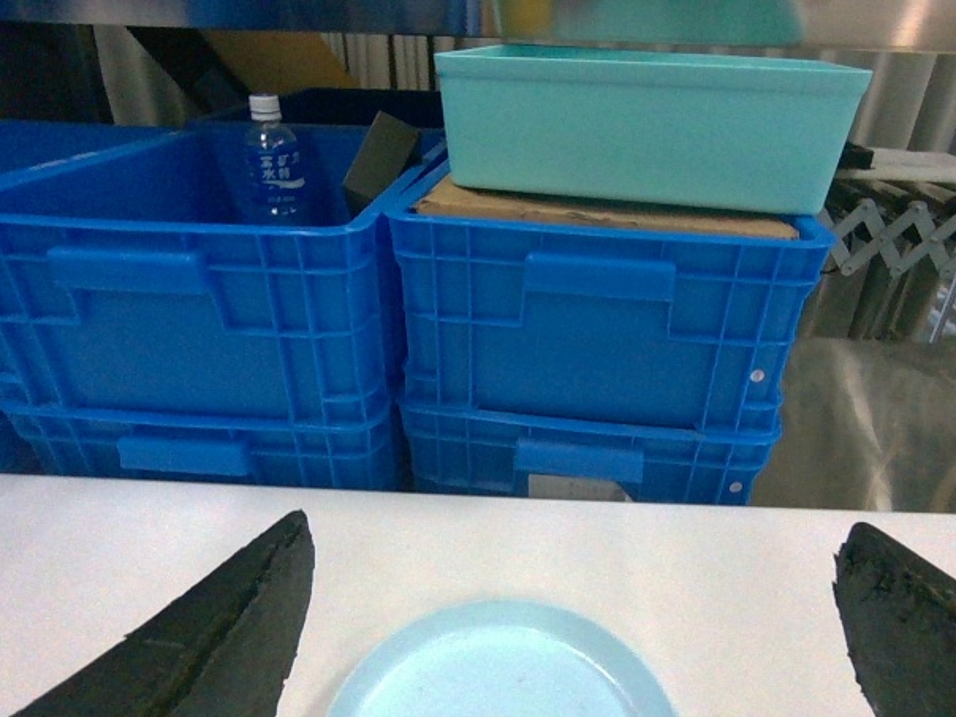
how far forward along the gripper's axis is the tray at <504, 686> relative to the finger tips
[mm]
Roughly 149 millimeters.
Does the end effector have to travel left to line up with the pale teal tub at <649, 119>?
No
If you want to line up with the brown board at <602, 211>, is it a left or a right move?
I'd say right.
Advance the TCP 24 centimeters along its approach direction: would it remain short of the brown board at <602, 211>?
Yes
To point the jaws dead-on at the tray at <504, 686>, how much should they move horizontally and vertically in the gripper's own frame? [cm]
The in-plane displacement from the gripper axis to the tray at <504, 686> amounts to 1.9 centimeters left and 25.0 centimeters down.
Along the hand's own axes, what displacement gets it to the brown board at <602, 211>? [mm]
Go 48 millimeters right, 51 millimeters down and 413 millimeters forward.
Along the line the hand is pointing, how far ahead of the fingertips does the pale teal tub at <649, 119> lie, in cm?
Something like 42.2 centimeters.
